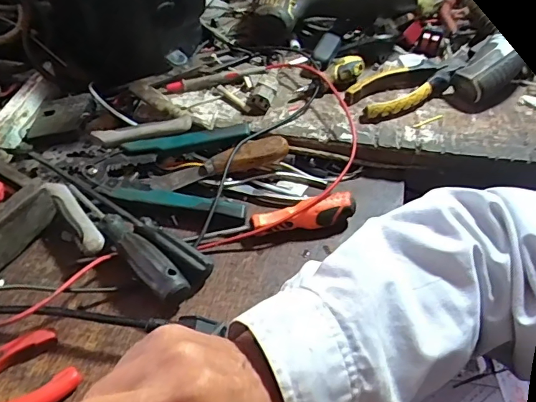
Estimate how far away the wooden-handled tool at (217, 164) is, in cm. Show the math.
Opposite edges: (143, 182), (289, 146)
Actual size across the view ≈ 14.3 cm
Size in the image = √((289 - 143)² + (182 - 146)²) = 150 px
Focal length ≈ 480 px
Distance from the camera = focal length · actual size / size in the image = 480 · 14.3 / 150 = 45.8 cm
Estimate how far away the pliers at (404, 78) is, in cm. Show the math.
Opposite edges: (362, 111), (468, 50)
Actual size across the view ≈ 13.5 cm
Size in the image = √((468 - 362)² + (111 - 50)²) = 122 px
Distance from the camera = focal length · actual size / size in the image = 480 · 13.5 / 122 = 53.1 cm
